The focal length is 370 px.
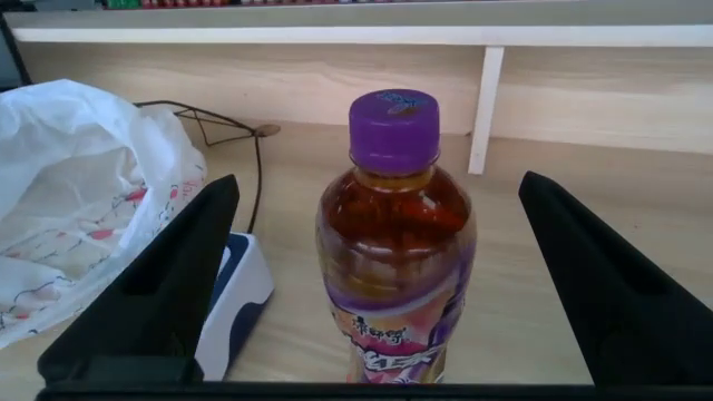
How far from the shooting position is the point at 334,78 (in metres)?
0.561

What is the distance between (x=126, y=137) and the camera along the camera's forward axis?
16.58 inches

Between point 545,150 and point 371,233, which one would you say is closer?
point 371,233

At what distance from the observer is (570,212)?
0.100 metres

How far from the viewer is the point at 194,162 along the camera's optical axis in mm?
470

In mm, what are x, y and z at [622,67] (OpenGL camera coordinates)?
(307, 155, -416)

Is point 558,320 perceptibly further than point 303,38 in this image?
No

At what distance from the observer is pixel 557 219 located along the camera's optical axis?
0.101 metres

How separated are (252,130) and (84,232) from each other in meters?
0.283

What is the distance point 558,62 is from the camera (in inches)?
17.06

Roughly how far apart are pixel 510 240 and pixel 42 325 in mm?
433

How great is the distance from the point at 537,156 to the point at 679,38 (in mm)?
181

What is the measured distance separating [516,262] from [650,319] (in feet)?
0.961

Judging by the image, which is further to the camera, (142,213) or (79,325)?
(142,213)

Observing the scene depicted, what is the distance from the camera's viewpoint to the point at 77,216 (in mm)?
466

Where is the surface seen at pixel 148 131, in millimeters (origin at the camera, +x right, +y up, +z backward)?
(-242, 84, -436)

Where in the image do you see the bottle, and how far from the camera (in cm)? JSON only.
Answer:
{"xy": [392, 240], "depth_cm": 11.5}

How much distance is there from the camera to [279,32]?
0.440 m
